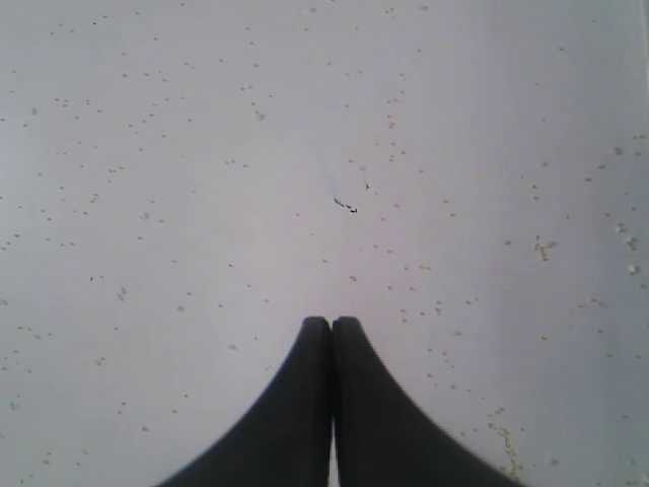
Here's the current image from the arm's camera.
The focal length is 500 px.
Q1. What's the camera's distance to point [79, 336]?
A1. 314 mm.

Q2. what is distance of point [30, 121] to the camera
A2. 336 mm.

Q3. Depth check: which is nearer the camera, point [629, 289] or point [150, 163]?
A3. Point [629, 289].

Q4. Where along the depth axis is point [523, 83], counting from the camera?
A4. 267 mm.

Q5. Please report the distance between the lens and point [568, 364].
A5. 252 mm.

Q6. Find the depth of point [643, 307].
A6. 247 mm.

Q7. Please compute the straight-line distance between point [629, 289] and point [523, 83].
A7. 117 mm.

